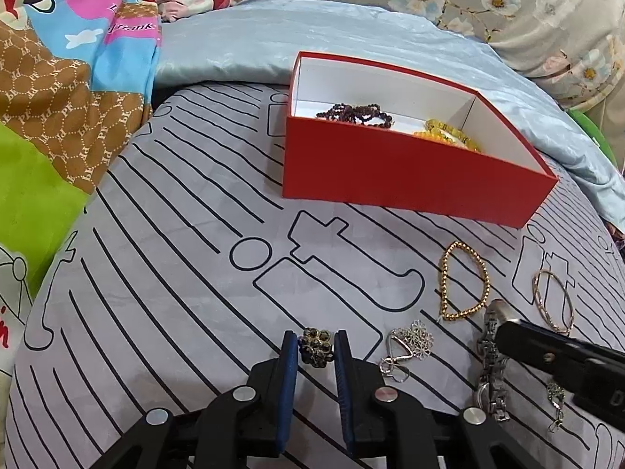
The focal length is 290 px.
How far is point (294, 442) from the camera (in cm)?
11.8
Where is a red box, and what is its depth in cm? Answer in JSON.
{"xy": [408, 183], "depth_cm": 18.9}
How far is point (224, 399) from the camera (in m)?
0.07
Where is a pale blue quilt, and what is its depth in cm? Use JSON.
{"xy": [408, 38], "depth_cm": 56.4}
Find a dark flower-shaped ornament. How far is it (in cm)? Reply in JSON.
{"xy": [314, 347], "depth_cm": 12.6}
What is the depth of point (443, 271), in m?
0.18
